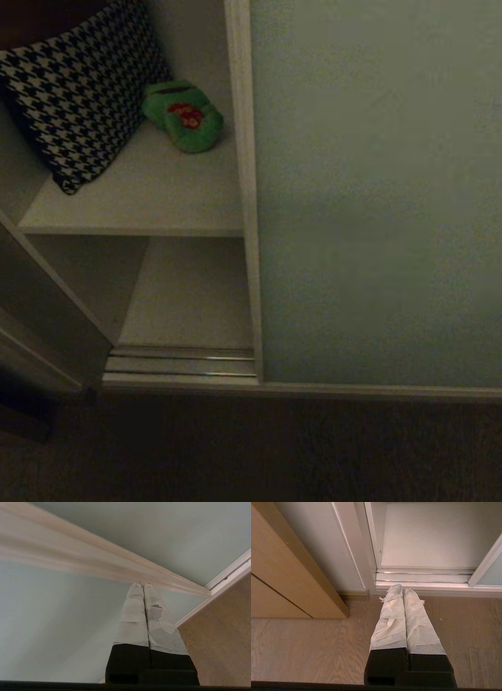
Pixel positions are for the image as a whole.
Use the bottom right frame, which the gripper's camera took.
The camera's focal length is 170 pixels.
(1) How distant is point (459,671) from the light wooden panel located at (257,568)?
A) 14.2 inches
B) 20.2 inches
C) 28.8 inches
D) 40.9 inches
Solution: C
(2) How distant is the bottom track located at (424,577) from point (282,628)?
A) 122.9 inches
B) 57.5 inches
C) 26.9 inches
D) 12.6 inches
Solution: C
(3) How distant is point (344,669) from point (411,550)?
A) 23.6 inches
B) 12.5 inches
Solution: A
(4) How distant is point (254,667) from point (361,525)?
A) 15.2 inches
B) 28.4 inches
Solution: B
